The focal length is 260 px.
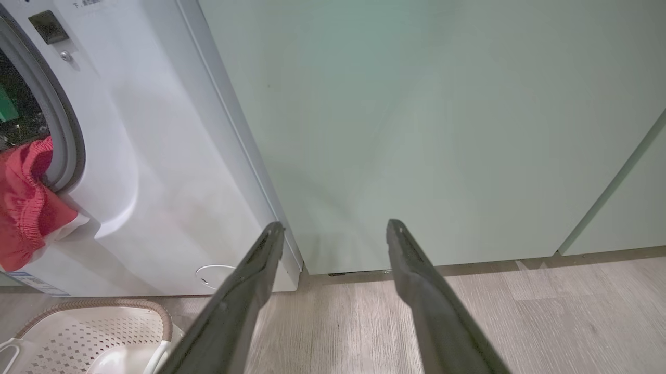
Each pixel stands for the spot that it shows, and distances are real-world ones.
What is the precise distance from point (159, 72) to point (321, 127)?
141mm

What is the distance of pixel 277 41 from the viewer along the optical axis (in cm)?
19.1

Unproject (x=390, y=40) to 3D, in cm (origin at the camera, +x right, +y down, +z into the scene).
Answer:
(4.4, -11.4, 19.1)

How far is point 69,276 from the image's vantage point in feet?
1.54

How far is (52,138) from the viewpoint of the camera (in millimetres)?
265

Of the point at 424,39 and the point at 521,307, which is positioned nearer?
the point at 424,39

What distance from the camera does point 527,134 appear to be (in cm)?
25.1

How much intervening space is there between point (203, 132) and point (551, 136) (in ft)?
1.14

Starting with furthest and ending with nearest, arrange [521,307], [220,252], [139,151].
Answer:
[521,307]
[220,252]
[139,151]

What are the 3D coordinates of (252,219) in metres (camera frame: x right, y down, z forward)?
(-0.105, 0.040, 0.334)

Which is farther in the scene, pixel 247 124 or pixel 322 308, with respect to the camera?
pixel 322 308

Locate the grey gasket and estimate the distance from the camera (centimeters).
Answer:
(70, 135), 26.3 centimeters

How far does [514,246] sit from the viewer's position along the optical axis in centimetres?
39.5

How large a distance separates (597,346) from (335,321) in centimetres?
42.9

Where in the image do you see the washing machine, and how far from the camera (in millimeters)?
[156, 156], 259 millimeters

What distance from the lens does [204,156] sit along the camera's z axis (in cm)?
25.9

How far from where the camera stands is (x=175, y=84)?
8.14 inches

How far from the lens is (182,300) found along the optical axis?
53.2 cm

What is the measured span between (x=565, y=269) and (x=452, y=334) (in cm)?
61.1
